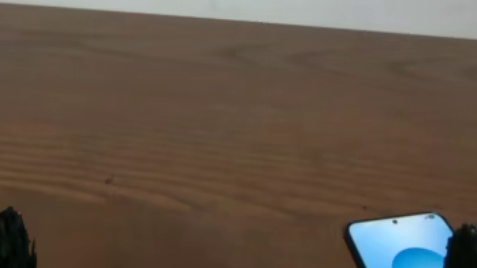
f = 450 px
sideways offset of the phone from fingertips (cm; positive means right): 10.7
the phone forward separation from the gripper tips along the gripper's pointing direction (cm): 15.3
